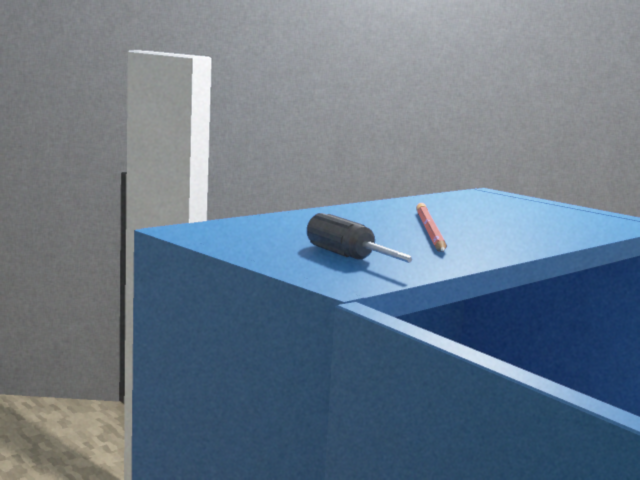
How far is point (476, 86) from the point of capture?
3.31 meters

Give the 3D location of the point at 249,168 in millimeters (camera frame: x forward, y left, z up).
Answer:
(3400, 261, 265)

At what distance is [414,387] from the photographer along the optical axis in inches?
16.92

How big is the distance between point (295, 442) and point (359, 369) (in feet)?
0.27

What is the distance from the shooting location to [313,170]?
339.6 centimetres

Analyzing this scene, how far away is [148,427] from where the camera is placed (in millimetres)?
632

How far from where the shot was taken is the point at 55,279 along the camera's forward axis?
3.51m

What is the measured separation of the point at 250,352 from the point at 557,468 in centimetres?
22.1

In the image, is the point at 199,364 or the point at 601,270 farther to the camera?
the point at 601,270

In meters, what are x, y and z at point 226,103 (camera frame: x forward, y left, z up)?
(3.350, 0.341, 0.499)

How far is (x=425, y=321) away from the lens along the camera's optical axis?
0.86m

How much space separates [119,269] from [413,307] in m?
3.09

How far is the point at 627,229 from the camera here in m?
0.72

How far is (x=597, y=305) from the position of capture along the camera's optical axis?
2.597 ft

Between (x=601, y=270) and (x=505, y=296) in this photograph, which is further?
(x=505, y=296)

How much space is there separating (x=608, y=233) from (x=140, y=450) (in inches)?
15.03
